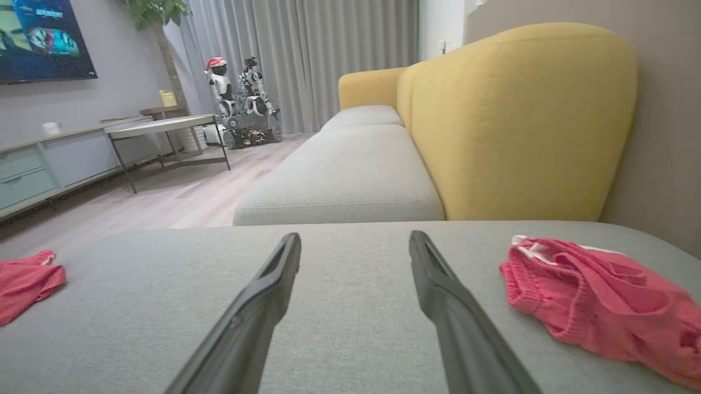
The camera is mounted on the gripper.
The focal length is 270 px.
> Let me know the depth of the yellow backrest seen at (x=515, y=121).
49.1 cm
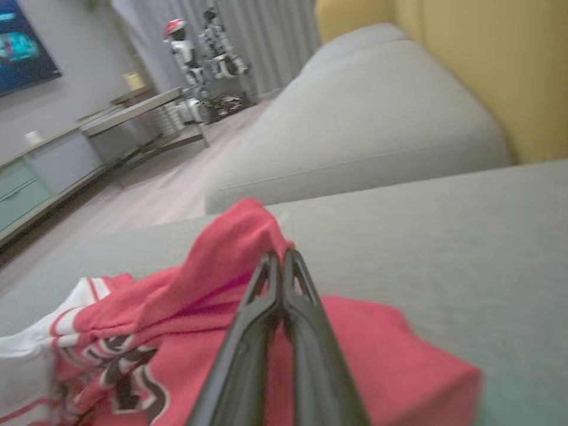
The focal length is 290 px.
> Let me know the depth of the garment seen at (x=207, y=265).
13.5 cm
